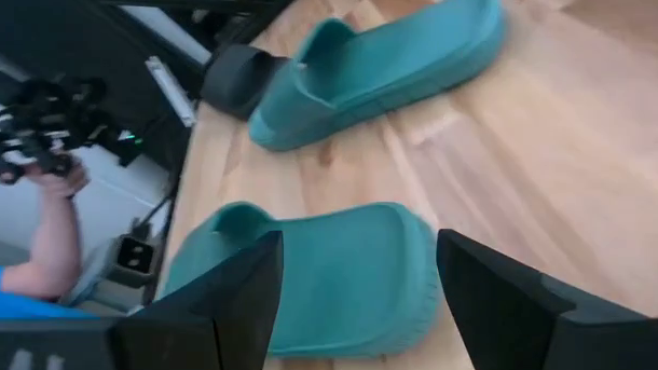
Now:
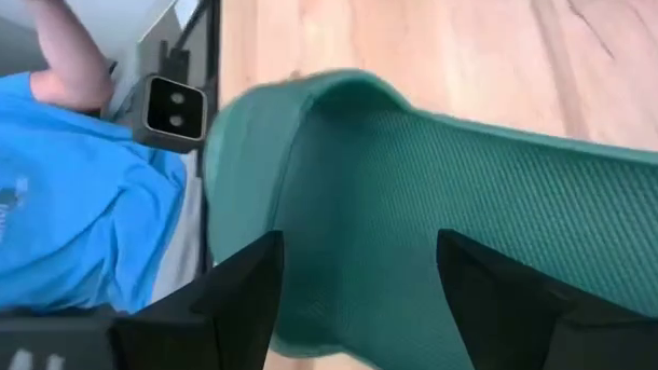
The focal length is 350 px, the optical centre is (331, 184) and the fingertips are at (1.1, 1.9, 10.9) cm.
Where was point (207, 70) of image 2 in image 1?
[161, 236]
